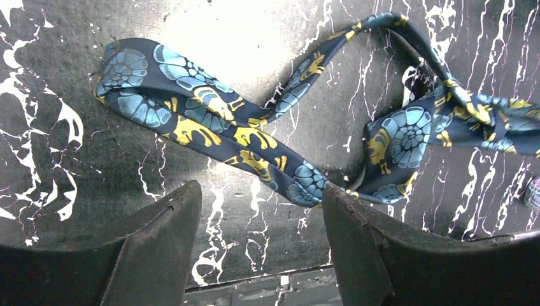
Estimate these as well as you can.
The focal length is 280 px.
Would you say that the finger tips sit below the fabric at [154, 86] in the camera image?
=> Yes.
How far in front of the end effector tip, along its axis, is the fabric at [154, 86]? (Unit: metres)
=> 0.056 meters.
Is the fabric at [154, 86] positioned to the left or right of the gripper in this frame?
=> Left.
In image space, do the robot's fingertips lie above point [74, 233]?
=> Yes.
